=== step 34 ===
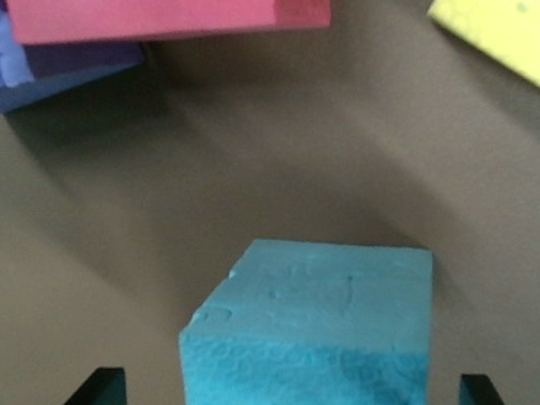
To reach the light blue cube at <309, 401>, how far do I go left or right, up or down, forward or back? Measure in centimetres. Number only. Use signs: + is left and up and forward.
-0.6, +1.7, -3.6
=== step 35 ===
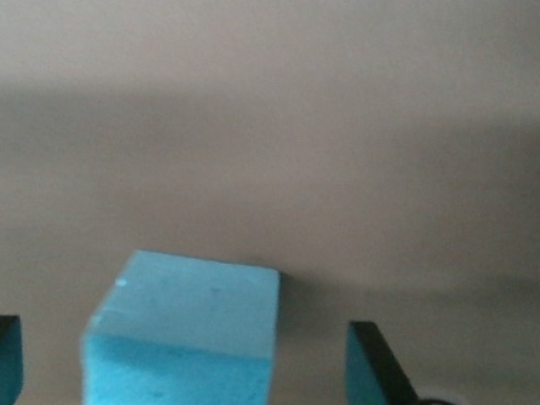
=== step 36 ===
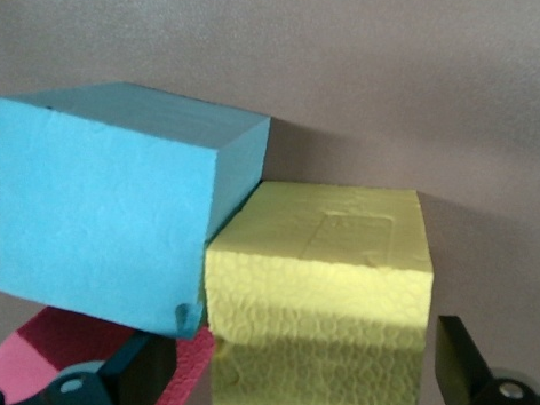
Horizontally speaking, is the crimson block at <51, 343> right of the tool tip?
No.
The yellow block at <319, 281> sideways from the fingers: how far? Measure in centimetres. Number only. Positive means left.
-0.7
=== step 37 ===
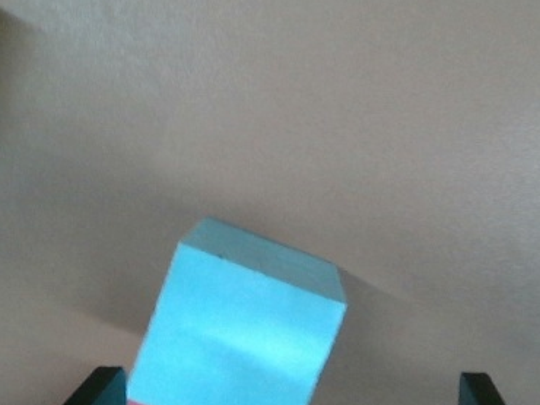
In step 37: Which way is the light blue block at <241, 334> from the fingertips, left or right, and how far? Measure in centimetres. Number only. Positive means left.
+2.0
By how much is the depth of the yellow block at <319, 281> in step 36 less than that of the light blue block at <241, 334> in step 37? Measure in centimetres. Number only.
8.5
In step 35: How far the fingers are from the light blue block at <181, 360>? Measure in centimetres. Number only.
0.6
